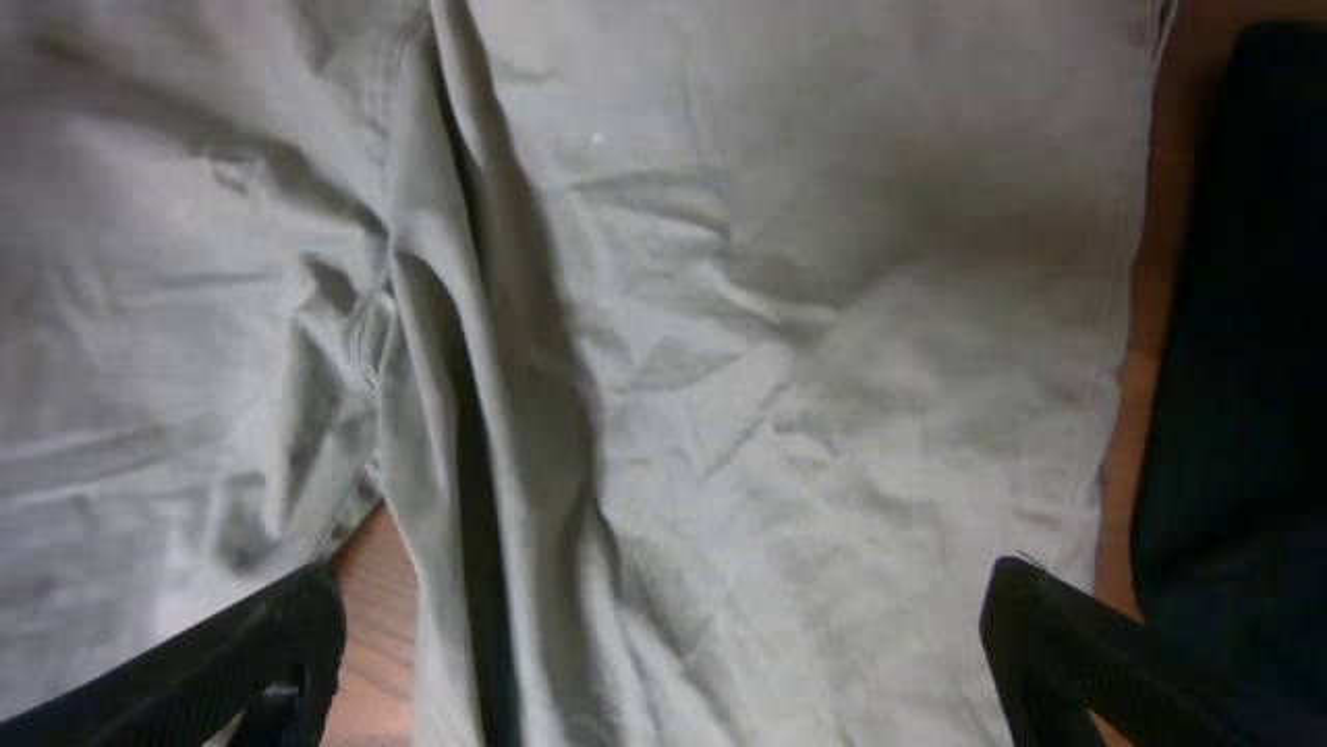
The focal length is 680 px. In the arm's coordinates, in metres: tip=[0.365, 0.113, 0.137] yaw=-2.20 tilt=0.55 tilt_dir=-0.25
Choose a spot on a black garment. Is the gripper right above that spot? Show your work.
Black garment: pixel (1232, 494)
Spot straight below the gripper: (750, 501)
Gap right in the picture ≈ 0.146 m
Gap up in the picture ≈ 0.007 m
Picture right, in the arm's axes = (cos(yaw), sin(yaw)) = (cos(-2.20), sin(-2.20)) = (-0.589, -0.808)
Picture up, in the arm's axes = (-sin(yaw), cos(yaw)) = (0.808, -0.589)
Move = gap right × picture right + gap up × picture up = 0.146 × (-0.589, -0.808) + 0.007 × (0.808, -0.589) = (-0.080, -0.122) m
Goal = tip + move = (0.365, 0.113) + (-0.080, -0.122) = (0.285, -0.009) m
Length of the move = √((-0.080)² + (-0.122)²) = 0.146 m
Lined up (within 0.02 m)? 0.146 ≥ 0.02, so no
